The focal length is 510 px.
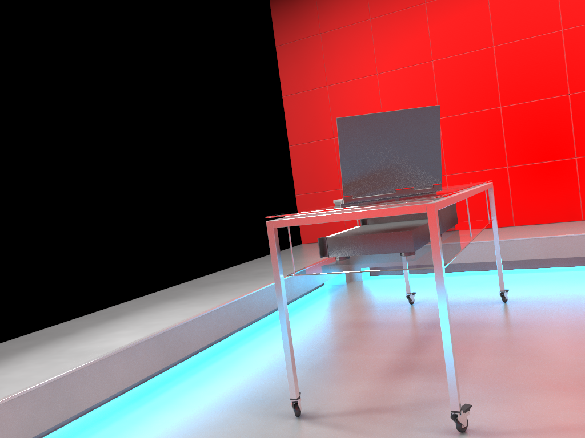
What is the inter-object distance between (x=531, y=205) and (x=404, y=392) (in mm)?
2916

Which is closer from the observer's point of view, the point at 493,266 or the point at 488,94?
the point at 493,266

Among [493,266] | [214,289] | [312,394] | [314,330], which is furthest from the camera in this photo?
[493,266]

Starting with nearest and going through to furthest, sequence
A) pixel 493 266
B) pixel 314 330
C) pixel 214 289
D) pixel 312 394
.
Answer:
pixel 312 394
pixel 314 330
pixel 214 289
pixel 493 266

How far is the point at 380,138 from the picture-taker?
1.65m

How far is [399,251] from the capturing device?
5.89 ft

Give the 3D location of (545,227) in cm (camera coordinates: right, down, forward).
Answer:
(195, 6, 391)

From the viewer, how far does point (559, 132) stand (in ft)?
13.2

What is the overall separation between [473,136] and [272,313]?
2351mm

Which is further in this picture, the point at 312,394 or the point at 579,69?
the point at 579,69

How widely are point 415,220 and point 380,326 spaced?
753 millimetres

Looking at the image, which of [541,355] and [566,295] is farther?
[566,295]

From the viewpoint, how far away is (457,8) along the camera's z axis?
14.0ft

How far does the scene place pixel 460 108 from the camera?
14.2 feet

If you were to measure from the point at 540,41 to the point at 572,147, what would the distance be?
2.89 feet

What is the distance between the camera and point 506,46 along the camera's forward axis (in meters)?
4.12

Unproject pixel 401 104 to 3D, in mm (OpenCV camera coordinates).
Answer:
(983, -1029, 4553)

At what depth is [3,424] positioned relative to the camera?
4.98 feet

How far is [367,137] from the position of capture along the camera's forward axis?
64.6 inches

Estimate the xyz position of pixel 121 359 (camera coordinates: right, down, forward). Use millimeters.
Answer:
(-653, 537, 1939)

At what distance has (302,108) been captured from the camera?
5001mm

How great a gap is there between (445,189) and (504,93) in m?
2.56

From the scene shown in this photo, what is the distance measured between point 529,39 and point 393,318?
106 inches
